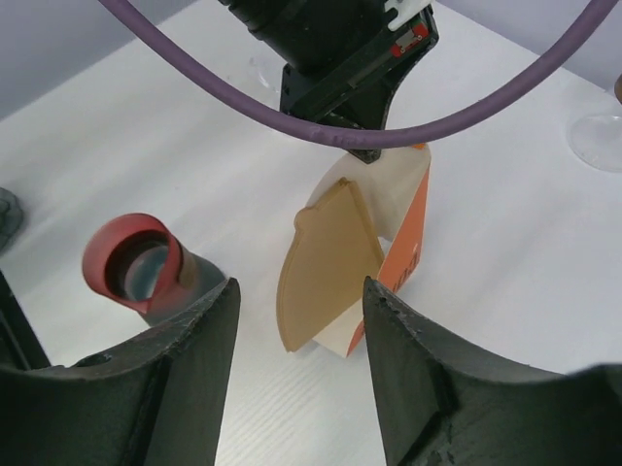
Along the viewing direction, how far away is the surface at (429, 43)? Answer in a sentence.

It's roughly 7.9 inches from the lens.

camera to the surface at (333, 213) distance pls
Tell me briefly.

Close to 12.3 inches.

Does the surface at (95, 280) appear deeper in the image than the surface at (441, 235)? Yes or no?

No.

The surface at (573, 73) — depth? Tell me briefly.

19.8 inches or so.

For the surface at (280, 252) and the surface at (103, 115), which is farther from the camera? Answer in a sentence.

The surface at (103, 115), it's more distant.

